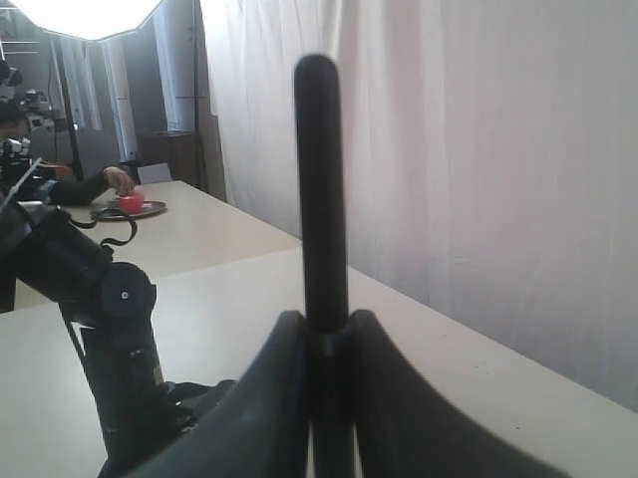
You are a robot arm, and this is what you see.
Does pixel (408, 403) or pixel (480, 136) sit farther from the camera? -> pixel (480, 136)
What's the camera's distance to pixel (233, 144) (centimetres)? -> about 231.9 cm
How far off is pixel (334, 336) from whoever took this picture (centimetres)? -> about 10.3 cm
Estimate the real-world distance between pixel (480, 136) and pixel (122, 95). (in centimetres) -> about 395.9 cm
How far away from the viewer does pixel (488, 242) sit (centimetres)? -> about 91.4 cm
Is it more than 12 cm from the camera to pixel (442, 435)? Yes or no? -> no
Camera-to-pixel (122, 95) range (centimetres)? -> about 420.8 cm
Tell me how far it is between pixel (334, 336) and pixel (488, 242). (in centimetres) -> about 87.0 cm
